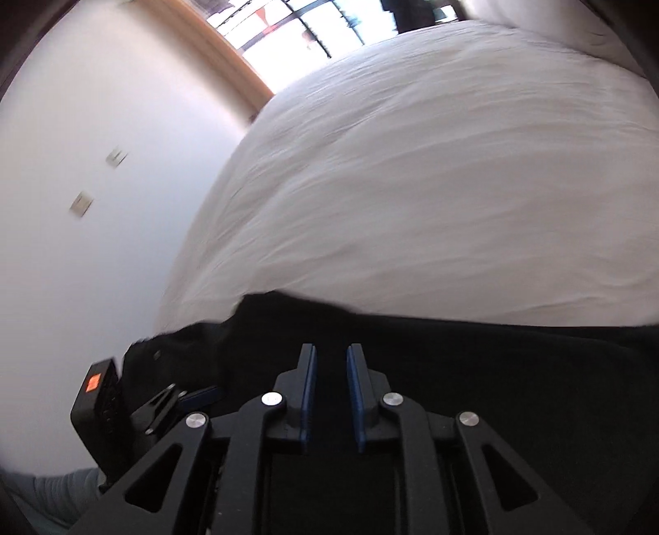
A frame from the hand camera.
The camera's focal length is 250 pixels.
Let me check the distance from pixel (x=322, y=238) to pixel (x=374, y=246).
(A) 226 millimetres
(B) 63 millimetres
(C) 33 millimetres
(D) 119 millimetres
B
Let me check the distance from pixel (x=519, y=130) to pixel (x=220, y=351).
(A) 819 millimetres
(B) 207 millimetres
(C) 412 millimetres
C
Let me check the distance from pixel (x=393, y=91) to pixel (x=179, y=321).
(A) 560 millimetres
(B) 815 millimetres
A
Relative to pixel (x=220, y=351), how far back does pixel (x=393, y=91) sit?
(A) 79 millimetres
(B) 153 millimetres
B
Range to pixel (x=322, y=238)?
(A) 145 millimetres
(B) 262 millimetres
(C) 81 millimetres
B
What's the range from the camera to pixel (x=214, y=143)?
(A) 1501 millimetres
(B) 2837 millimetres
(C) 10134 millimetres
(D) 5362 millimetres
A
